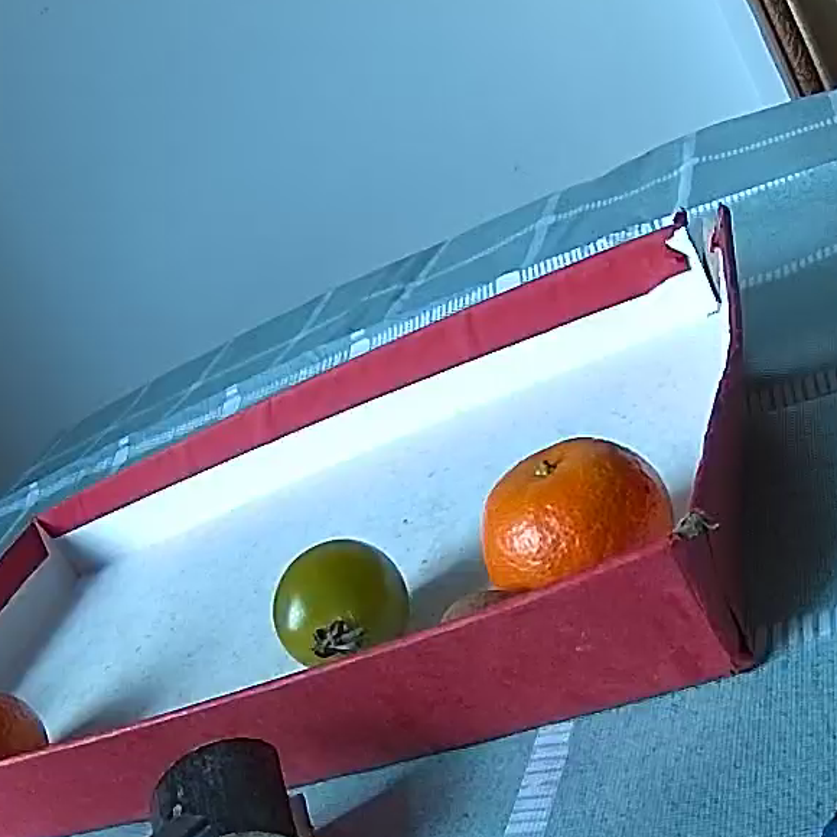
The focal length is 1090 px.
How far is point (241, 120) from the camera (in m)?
0.850
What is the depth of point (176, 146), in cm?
85.7
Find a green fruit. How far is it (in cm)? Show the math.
Position in the image: (336, 598)
Opposite edges: (273, 619), (402, 576)
Span in pixels = sqrt((402 - 273)^2 + (619 - 576)^2) = 136 px
Real span: about 3.5 cm
Distance from the camera = focal length * real span / span in pixels = 1090 * 3.5 / 136 = 28.1 cm
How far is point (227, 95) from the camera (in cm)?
83.9
